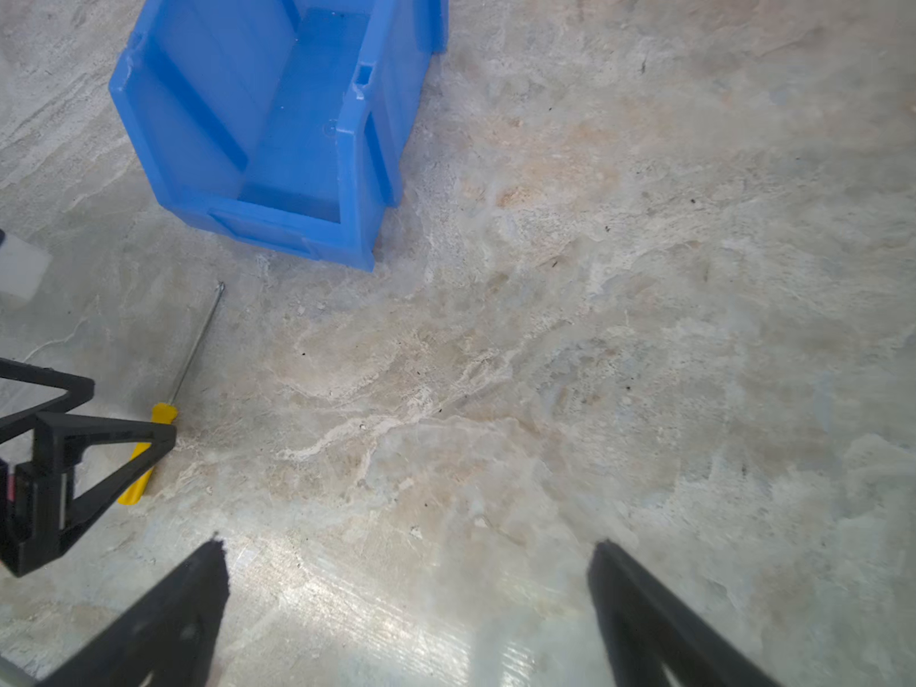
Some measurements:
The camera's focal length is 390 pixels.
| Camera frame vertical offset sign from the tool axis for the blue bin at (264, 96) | Up |
